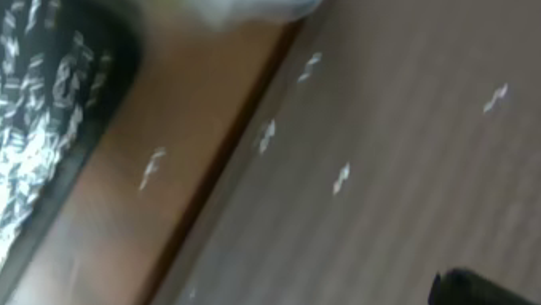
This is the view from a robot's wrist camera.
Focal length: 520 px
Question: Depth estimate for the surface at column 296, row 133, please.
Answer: 285 mm

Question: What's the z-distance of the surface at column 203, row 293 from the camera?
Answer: 268 mm

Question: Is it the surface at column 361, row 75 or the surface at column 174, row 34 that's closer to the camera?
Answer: The surface at column 174, row 34

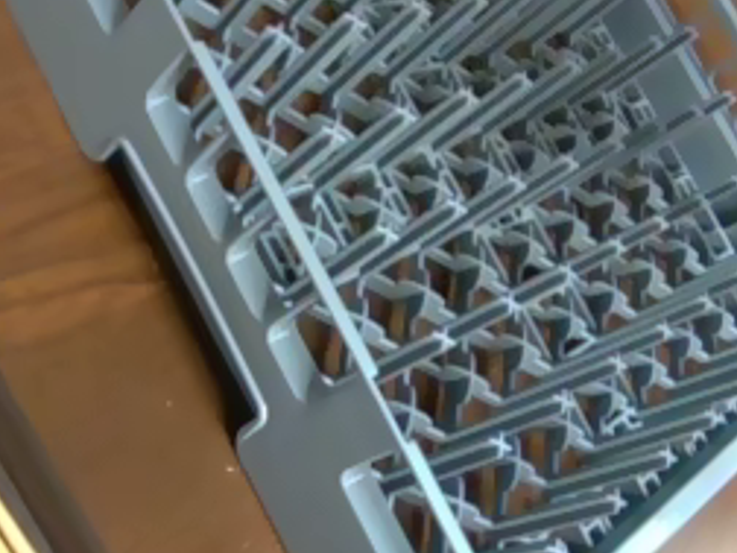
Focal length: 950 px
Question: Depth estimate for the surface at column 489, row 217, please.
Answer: 603 mm

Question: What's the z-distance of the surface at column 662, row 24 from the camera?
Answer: 756 mm

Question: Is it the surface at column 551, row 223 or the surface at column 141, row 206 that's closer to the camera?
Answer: The surface at column 141, row 206

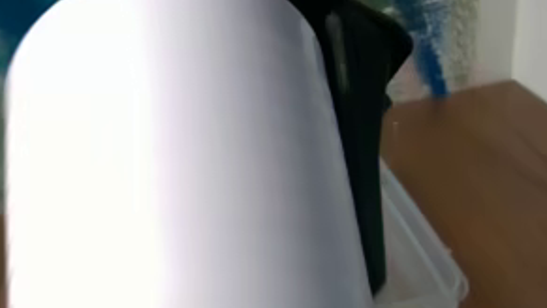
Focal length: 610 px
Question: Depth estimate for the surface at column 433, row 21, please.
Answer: 984 mm

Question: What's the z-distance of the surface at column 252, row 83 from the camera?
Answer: 90 mm

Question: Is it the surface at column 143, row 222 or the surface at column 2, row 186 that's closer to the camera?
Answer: The surface at column 143, row 222

